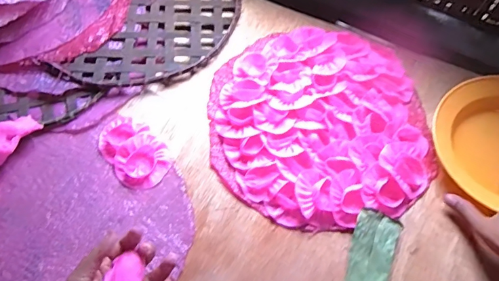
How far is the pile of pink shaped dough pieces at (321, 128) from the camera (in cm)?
63.6
